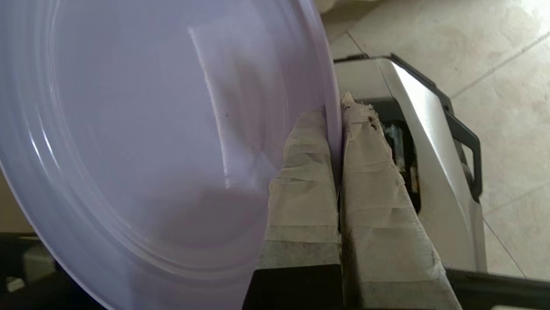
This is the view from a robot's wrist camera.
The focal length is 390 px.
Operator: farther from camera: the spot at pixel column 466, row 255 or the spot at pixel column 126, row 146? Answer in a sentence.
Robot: Of the spot at pixel column 466, row 255 and the spot at pixel column 126, row 146, the one with the larger depth is the spot at pixel column 466, row 255.
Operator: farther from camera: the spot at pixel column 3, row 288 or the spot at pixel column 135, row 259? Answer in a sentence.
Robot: Of the spot at pixel column 3, row 288 and the spot at pixel column 135, row 259, the one with the larger depth is the spot at pixel column 3, row 288.
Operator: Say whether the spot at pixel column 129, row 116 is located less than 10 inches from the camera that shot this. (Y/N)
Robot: Y.
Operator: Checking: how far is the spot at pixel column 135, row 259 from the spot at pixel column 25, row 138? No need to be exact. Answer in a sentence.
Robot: A string stretched from the spot at pixel column 135, row 259 to the spot at pixel column 25, row 138 would measure 3 inches.
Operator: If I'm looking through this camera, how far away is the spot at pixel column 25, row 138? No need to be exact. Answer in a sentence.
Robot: The camera is separated from the spot at pixel column 25, row 138 by 8 inches.
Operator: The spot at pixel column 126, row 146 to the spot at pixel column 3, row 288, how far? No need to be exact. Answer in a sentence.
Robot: The spot at pixel column 3, row 288 lies at a distance from the spot at pixel column 126, row 146 of about 16 inches.
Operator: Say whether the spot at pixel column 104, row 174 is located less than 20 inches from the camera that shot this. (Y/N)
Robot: Y.
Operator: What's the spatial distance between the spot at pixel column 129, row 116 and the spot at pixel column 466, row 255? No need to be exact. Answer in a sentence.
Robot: The segment joining the spot at pixel column 129, row 116 and the spot at pixel column 466, row 255 has a length of 35 inches.
